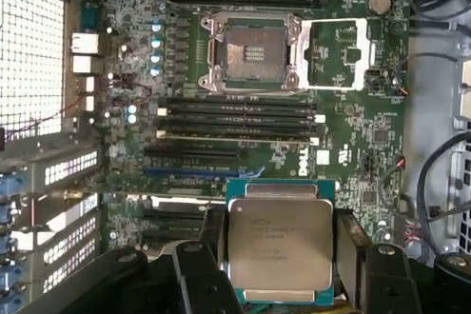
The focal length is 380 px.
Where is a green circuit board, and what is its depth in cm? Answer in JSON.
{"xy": [179, 136], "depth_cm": 34.6}
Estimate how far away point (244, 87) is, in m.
0.355
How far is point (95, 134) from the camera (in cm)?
35.7
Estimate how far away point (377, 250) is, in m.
0.109
